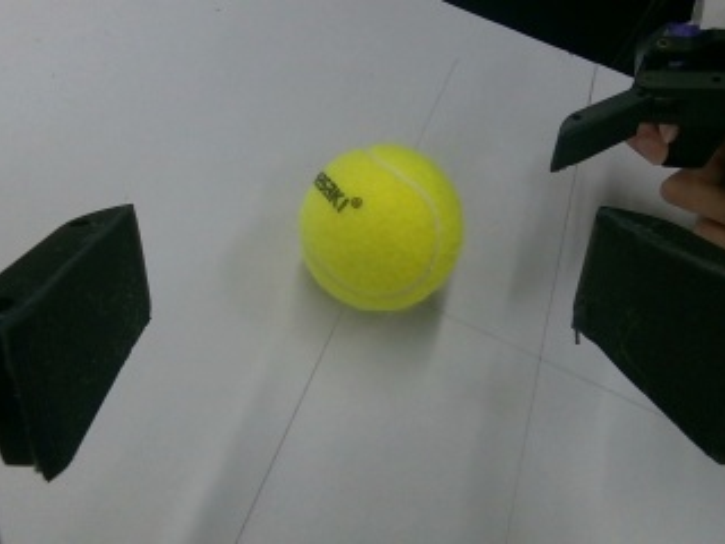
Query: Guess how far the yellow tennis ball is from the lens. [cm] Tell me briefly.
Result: Close to 17.1 centimetres.
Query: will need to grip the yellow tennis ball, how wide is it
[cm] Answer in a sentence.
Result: I'd say 6.2 centimetres.
